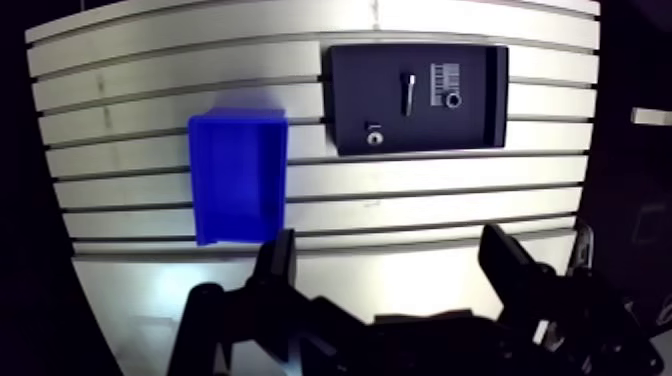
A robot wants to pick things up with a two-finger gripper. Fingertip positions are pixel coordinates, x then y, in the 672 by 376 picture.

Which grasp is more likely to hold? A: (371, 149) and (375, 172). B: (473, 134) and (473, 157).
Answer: B

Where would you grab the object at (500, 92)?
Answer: [[474, 81], [513, 87]]

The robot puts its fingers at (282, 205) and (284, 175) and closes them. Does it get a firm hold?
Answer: No

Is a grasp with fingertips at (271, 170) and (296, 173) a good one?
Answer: Yes

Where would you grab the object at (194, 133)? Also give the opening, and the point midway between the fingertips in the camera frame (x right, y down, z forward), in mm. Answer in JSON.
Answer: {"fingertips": [[181, 182], [225, 186]], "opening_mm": 53, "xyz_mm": [-135, -8, 426]}

